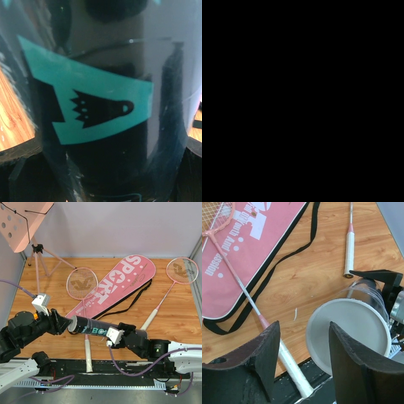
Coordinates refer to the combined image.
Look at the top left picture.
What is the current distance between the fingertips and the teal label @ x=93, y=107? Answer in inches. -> Close to 4.0 in.
